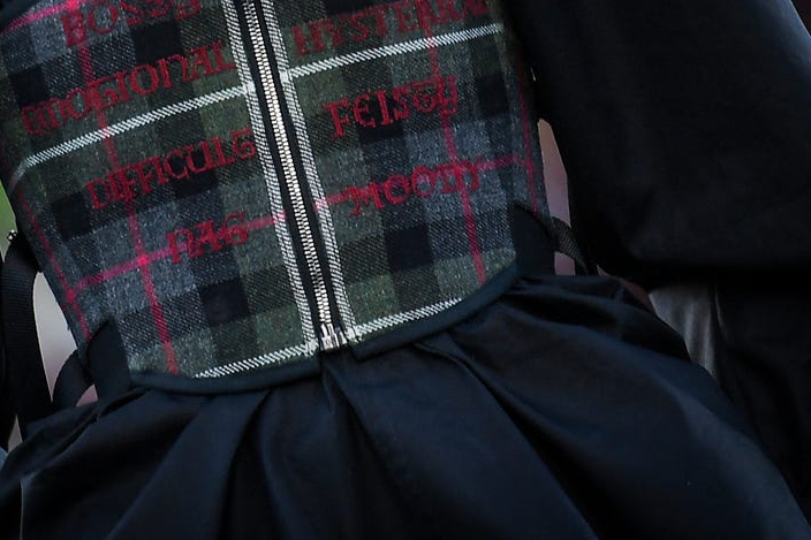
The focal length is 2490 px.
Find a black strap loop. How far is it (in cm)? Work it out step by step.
Pixel: (22, 336)
Edges: (15, 233), (24, 435)
Size in the image = sqrt((24 - 15)**2 + (435 - 233)**2) = 202 px
True size ~ 10.7 cm
Distance from the camera = focal length * true size / size in the image = 2490 * 10.7 / 202 = 131.9 cm
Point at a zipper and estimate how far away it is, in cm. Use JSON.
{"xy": [280, 130], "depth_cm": 125.2}
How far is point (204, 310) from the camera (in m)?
1.253
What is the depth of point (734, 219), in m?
1.254
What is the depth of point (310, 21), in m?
1.262
